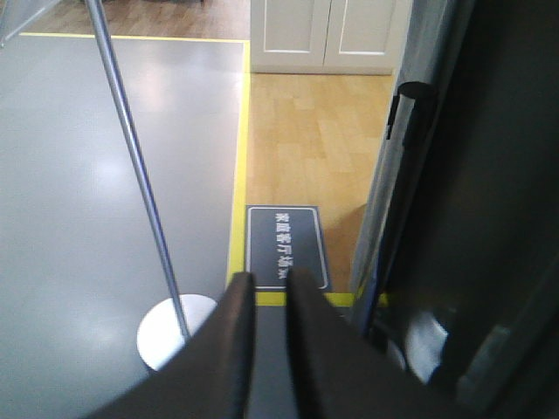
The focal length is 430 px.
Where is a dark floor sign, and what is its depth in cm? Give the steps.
Pixel: (284, 235)
Endpoints: (246, 247), (323, 247)
Size in the image = 323 - 246 = 77 px
Actual size: about 28.5 cm
Depth = focal length * actual size / size in the image = 430 * 28.5 / 77 = 159.2 cm
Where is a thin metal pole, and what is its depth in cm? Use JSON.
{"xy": [144, 188], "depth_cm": 88.9}
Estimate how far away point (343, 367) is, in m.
0.071
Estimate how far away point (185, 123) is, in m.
2.270
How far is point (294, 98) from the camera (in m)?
2.562
